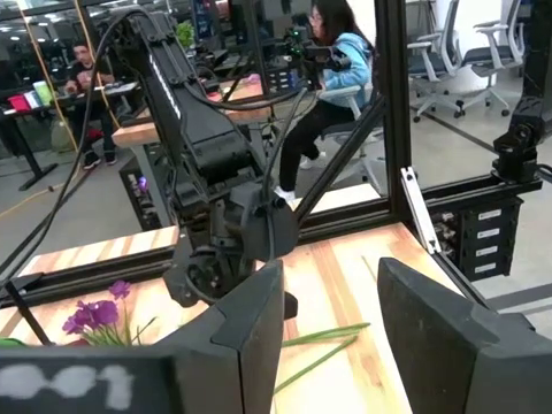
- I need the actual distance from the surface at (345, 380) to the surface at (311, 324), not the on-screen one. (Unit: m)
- approximately 0.100 m
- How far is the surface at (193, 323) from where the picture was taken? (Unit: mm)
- approximately 69 mm
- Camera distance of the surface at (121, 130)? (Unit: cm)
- approximately 189.7 cm
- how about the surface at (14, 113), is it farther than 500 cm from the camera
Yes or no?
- no
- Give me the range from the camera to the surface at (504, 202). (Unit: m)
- approximately 0.683 m
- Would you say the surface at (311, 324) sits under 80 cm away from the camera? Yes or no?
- yes
